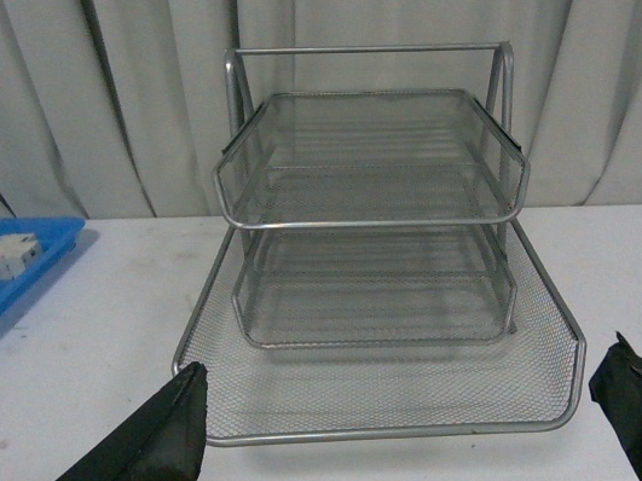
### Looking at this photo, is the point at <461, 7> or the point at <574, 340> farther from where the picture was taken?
The point at <461, 7>.

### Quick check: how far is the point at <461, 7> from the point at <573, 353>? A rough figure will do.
Approximately 456 mm.

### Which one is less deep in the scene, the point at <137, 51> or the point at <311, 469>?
The point at <311, 469>.

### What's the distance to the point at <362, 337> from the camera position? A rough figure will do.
Approximately 489 mm.

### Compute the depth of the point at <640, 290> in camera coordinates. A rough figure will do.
Approximately 543 mm.

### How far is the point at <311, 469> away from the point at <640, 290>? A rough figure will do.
Approximately 439 mm.

